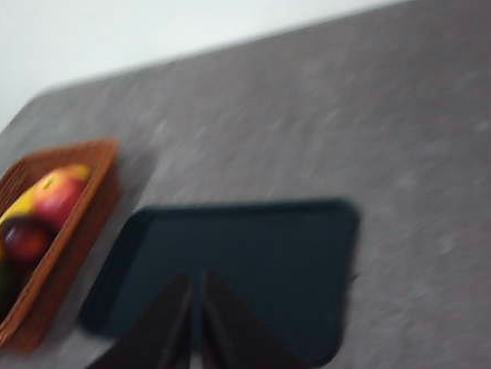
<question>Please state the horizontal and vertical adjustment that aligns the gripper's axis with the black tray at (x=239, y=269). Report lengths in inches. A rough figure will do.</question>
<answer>right: 2, then down: 7</answer>
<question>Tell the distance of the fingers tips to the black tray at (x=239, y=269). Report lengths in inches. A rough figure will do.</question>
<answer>14</answer>
